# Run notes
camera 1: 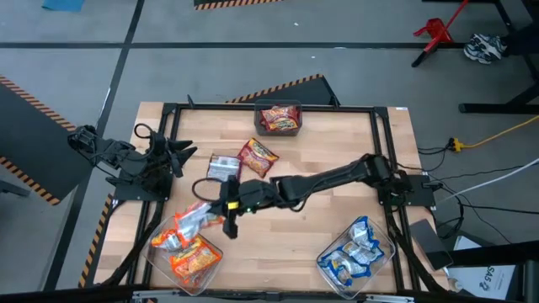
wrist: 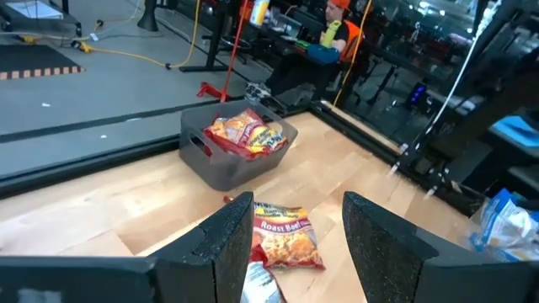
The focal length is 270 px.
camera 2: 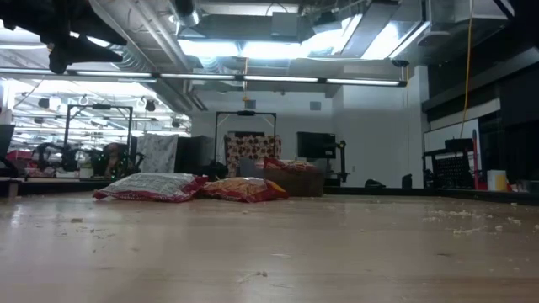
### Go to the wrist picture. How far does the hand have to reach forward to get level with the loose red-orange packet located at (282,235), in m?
0.214 m

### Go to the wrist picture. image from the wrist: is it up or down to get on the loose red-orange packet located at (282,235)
down

